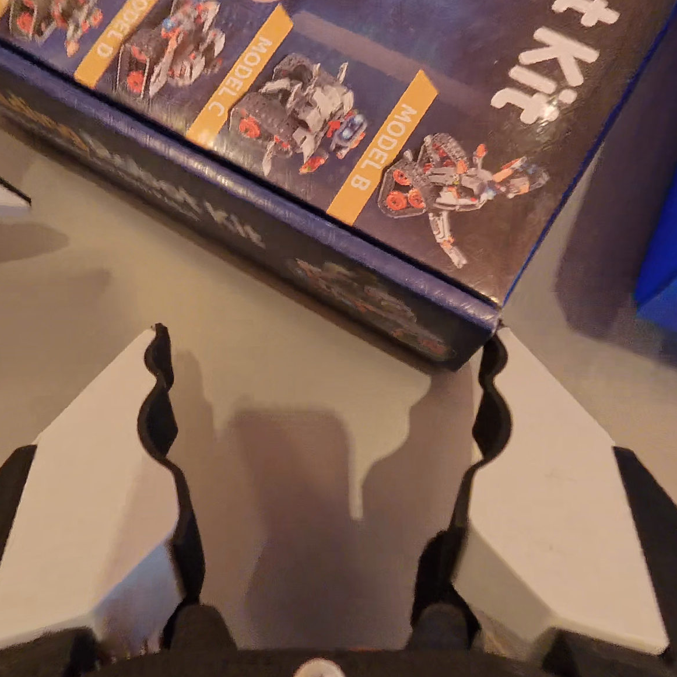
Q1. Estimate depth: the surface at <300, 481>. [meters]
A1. 0.168 metres or so.

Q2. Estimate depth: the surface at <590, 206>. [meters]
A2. 0.192 metres or so.

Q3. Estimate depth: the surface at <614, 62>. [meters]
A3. 0.135 metres or so.

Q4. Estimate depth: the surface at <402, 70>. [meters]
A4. 0.138 metres or so.

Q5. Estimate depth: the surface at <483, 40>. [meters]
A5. 0.139 metres or so.

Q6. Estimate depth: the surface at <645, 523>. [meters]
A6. 0.072 metres or so.

